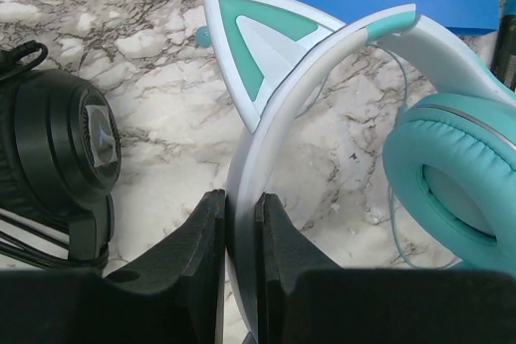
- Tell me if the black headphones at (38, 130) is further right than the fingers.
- no
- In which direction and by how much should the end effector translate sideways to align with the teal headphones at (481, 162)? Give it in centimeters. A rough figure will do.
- right 9 centimeters
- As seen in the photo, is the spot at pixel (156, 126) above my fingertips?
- yes
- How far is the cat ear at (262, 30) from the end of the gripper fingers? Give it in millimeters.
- 63 millimeters
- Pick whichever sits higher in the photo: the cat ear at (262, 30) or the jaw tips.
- the cat ear at (262, 30)
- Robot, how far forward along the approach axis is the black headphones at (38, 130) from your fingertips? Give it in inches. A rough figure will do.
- 3 inches
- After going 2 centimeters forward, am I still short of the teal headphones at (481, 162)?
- no
